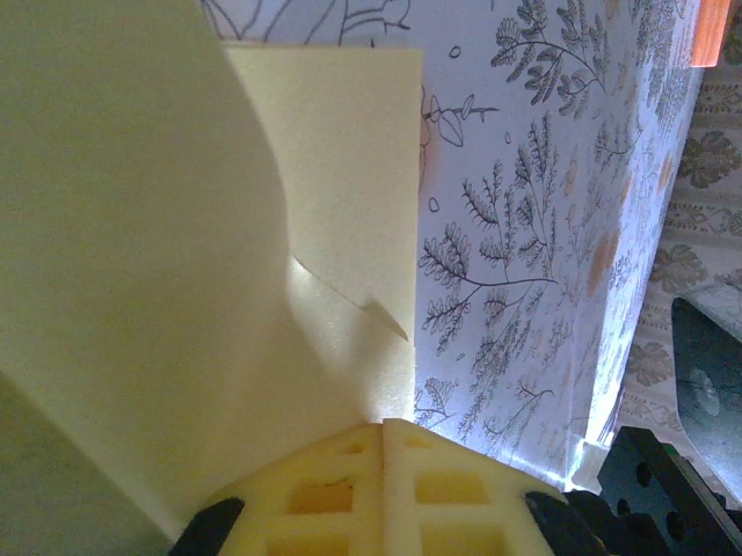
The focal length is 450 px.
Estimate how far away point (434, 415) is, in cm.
12.3
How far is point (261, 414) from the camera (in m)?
0.068
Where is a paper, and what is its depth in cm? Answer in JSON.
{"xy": [168, 335], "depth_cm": 5.3}
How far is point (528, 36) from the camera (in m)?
0.113
